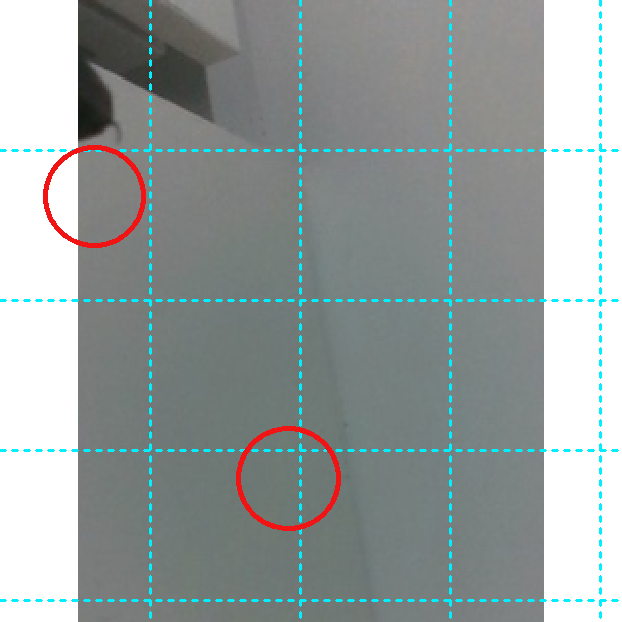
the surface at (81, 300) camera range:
18 inches
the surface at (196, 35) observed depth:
24 inches
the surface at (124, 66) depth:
24 inches
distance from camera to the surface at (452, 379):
24 inches
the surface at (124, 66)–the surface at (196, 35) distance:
2 inches
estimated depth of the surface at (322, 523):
23 inches
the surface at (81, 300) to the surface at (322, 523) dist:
9 inches
